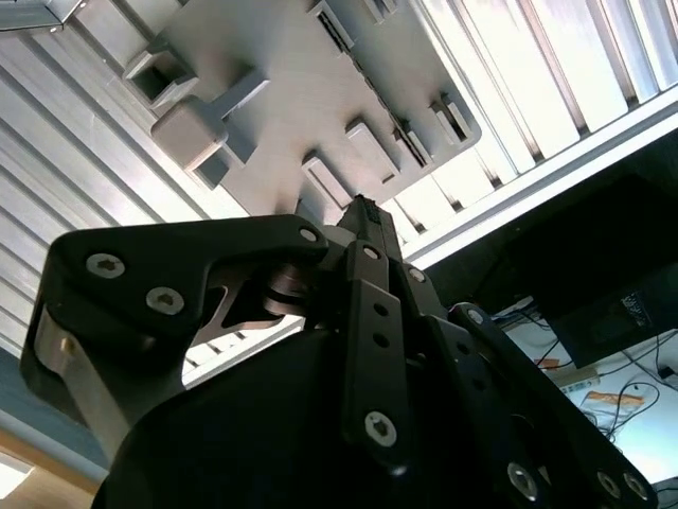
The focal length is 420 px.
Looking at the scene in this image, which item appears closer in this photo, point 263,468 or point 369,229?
point 263,468

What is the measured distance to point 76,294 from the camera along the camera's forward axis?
0.072 meters

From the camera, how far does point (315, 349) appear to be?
0.085 metres

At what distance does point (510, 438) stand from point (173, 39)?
34.8 cm

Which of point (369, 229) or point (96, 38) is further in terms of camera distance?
point (96, 38)

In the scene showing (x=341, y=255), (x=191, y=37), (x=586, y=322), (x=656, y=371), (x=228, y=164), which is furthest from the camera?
(x=656, y=371)

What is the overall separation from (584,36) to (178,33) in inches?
12.00

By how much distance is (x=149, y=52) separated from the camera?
29.2 cm

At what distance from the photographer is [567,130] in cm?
34.8

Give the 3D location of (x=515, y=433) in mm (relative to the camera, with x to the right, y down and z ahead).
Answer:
(33, 34, 78)

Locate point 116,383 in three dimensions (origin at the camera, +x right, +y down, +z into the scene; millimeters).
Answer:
(-37, 22, 69)

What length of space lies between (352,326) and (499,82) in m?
0.309

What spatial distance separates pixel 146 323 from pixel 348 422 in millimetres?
38

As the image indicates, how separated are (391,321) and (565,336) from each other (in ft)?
3.726

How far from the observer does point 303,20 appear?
306mm

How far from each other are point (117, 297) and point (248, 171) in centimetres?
30.9

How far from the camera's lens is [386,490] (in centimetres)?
6.2

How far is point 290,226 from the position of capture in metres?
0.115

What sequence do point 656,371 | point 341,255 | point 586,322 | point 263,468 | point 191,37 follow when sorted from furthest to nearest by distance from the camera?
1. point 656,371
2. point 586,322
3. point 191,37
4. point 341,255
5. point 263,468

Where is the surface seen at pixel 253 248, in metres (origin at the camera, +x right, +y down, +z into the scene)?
(-0.020, -0.001, 0.101)

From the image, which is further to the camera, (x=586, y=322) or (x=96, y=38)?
(x=586, y=322)

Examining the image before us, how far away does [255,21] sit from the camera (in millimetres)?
308

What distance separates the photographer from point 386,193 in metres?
0.377
